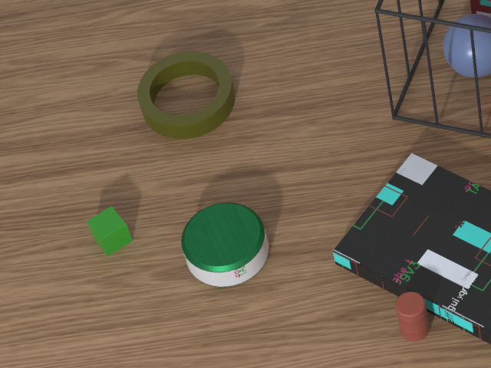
Q: How far away from the viewer does the spot at pixel [458, 80] sit?
A: Approx. 2.01 metres
Q: How far off is the can at pixel [225, 244] from whoever took this picture?
A: Approx. 1.89 metres
Q: How far is the ball at pixel [462, 47] from me, looking through this camera?
A: Approx. 1.96 metres
Q: What depth would a depth sensor at the camera report for the cylinder at pixel [412, 317]?
A: Approx. 1.79 metres
Q: what is distance between the cylinder at pixel [412, 317] and the ball at pixel [462, 47]
A: Approx. 0.32 metres
Q: Measure how far the spot at pixel [456, 205] and the can at pixel [225, 244] are from each other.
A: Approx. 0.23 metres
